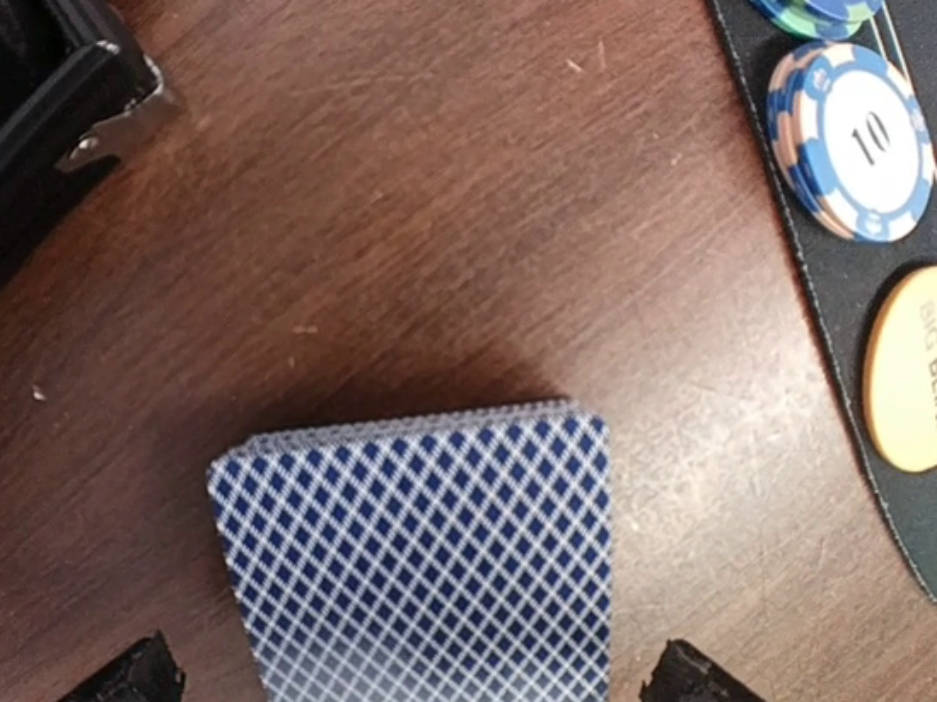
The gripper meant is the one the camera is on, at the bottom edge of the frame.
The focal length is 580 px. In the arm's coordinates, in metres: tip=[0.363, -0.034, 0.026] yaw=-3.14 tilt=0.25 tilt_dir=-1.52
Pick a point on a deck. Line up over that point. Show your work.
Deck: pixel (429, 590)
Going straight down, the gripper lands at: (412, 682)
Offset right in the image ≈ 0.002 m
Offset up in the image ≈ 0.021 m
Image right, in the arm's axes = (cos(yaw), sin(yaw)) = (cos(-3.14), sin(-3.14)) = (-1.000, -0.002)
Image up, in the arm's axes = (-sin(yaw), cos(yaw)) = (0.002, -1.000)
Move = offset right * image right + offset up * image up = 0.002 * (-1.000, -0.002) + 0.021 * (0.002, -1.000) = (-0.002, -0.021) m
Goal = tip + move = (0.363, -0.034) + (-0.002, -0.021) = (0.361, -0.055) m
Distance to move = sqrt((-0.002)^2 + (-0.021)^2) = 0.021 m
Already lined up (within 0.02 m)? 0.021 >= 0.02, so no
